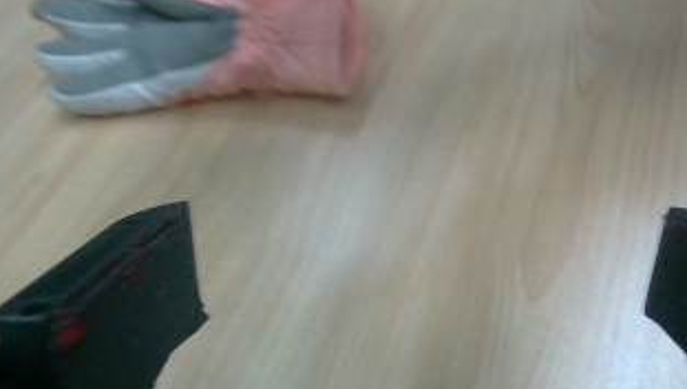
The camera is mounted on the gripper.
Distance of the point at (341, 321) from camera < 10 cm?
No
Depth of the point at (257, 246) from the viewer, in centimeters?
24.1 cm
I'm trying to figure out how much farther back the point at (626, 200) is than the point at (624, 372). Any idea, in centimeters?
4.0 cm
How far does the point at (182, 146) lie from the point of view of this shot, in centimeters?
28.5 cm
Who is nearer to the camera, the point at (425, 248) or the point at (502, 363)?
The point at (502, 363)
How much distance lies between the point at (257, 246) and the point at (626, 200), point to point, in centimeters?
18.1 cm
